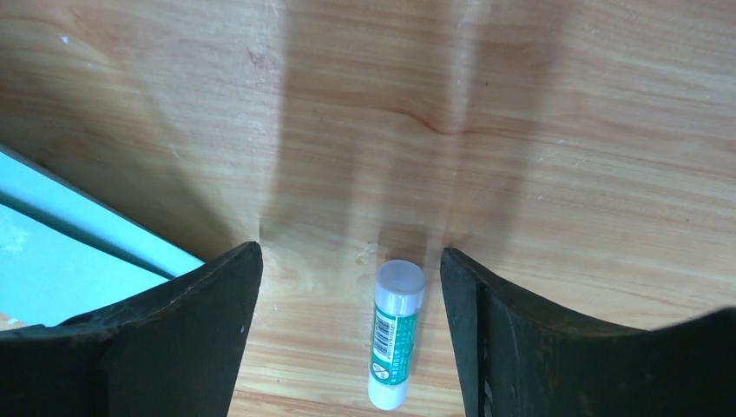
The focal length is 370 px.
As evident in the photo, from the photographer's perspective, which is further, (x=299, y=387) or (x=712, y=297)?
(x=299, y=387)

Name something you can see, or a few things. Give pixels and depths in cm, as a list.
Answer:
- envelope (52,252): 16.4 cm

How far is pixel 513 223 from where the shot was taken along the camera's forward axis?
0.456 feet

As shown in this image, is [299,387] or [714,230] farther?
[299,387]

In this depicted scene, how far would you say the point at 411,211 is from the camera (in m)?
0.140

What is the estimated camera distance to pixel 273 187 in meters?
0.139

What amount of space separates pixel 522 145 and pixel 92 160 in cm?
15.6

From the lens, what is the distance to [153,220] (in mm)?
154

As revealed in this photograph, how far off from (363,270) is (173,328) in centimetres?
8.7

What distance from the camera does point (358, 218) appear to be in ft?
0.472

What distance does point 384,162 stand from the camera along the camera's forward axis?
0.130m

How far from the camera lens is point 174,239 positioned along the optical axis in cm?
15.8

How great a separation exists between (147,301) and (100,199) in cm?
8.8

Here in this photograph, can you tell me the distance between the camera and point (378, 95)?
0.117m

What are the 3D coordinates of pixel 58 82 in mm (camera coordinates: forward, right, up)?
(124, -103, 41)

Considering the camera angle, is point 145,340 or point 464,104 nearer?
point 145,340

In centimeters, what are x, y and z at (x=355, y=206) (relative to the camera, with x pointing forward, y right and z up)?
(14.1, -0.3, 0.0)

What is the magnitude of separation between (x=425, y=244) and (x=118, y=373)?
108 millimetres
